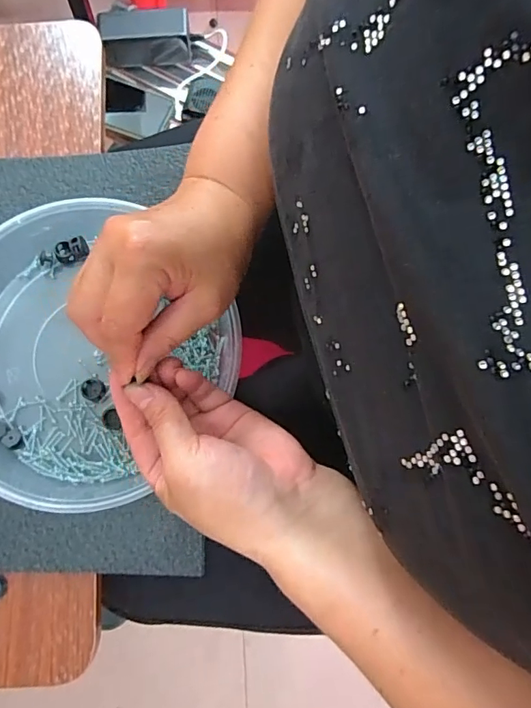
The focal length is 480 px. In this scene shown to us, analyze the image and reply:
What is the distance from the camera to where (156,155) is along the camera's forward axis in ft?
1.30

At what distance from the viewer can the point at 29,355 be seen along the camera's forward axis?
0.38 metres

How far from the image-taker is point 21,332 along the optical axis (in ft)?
1.26

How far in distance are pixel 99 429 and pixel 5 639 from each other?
17.1 centimetres

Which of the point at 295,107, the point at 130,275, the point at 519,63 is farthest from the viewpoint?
the point at 130,275

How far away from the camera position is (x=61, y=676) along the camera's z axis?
0.35 metres

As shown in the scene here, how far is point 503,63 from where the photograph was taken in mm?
135

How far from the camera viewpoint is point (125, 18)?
644 millimetres

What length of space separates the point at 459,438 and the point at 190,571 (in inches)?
10.06

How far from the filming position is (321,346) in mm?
199

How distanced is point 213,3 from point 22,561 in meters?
1.22

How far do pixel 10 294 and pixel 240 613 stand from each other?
12.58 inches

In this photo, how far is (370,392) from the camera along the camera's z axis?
17.9 cm

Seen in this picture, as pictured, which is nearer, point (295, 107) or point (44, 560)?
point (295, 107)

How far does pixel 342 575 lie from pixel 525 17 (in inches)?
8.70

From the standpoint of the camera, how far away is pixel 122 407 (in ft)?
0.90

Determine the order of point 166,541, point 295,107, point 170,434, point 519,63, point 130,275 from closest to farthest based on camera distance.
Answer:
1. point 519,63
2. point 295,107
3. point 130,275
4. point 170,434
5. point 166,541

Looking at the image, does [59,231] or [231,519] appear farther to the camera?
[59,231]

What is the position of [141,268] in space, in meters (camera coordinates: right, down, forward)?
(-0.061, -0.042, 0.227)

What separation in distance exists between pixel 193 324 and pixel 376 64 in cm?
15.0

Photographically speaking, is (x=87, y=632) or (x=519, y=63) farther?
(x=87, y=632)

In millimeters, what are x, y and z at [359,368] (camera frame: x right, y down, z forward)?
(33, 5, 181)

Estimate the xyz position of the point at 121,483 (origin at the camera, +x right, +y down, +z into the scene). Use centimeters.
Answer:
(-11.0, 9.7, 35.2)
